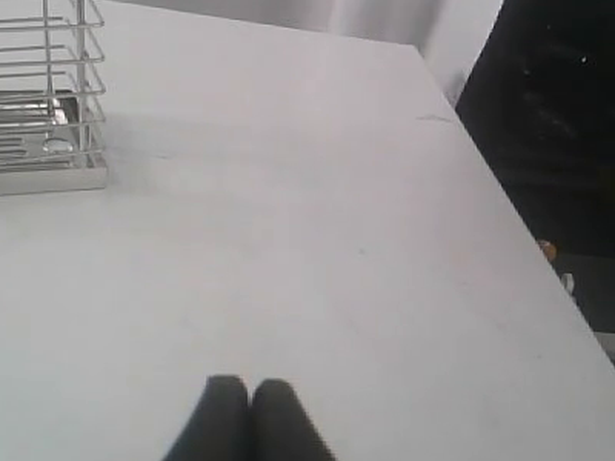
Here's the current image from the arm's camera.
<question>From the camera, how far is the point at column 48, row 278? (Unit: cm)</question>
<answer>35.3 centimeters</answer>
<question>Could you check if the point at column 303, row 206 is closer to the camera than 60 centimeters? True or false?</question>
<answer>true</answer>
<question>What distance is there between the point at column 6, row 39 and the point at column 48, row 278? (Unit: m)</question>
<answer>0.279 meters</answer>
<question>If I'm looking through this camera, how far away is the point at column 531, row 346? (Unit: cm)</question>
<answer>37.9 centimeters</answer>
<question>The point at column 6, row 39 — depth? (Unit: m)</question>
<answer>0.554 meters</answer>
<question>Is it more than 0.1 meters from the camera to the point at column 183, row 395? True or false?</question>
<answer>true</answer>
